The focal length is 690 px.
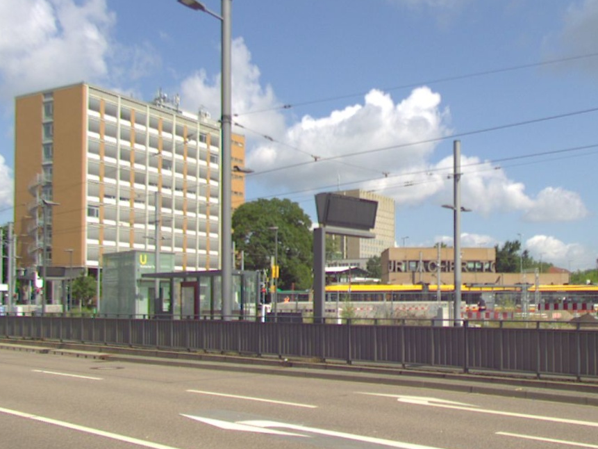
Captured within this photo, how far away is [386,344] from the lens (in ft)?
43.3

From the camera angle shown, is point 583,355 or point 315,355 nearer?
point 583,355

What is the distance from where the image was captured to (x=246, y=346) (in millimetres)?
16306

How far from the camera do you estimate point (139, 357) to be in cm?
1887

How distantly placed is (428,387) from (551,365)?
83.6 inches

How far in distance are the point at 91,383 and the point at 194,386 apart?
190 centimetres

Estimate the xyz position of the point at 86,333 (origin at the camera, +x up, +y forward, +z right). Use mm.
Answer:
(-3272, 21935, -6419)

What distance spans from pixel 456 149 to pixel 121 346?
13172mm

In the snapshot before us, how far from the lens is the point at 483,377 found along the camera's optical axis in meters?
11.4

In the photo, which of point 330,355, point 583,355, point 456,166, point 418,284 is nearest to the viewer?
point 583,355

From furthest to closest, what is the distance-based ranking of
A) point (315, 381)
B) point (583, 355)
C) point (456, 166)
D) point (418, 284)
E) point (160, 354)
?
point (418, 284)
point (456, 166)
point (160, 354)
point (315, 381)
point (583, 355)

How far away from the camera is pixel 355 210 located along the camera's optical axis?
1568 centimetres

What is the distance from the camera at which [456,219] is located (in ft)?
80.9

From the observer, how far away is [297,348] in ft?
49.3

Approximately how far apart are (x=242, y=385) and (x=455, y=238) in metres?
14.3

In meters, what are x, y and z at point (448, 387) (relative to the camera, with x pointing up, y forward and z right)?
(-2.67, 11.35, 2.53)

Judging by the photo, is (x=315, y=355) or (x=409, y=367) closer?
(x=409, y=367)

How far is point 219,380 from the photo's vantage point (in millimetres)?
13149

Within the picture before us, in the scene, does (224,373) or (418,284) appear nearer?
(224,373)

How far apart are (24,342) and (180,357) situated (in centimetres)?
938

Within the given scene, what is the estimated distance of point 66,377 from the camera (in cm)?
1396

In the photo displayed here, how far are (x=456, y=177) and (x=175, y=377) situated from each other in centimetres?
1436

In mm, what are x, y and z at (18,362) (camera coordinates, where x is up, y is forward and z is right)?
(-3480, 18594, -7133)
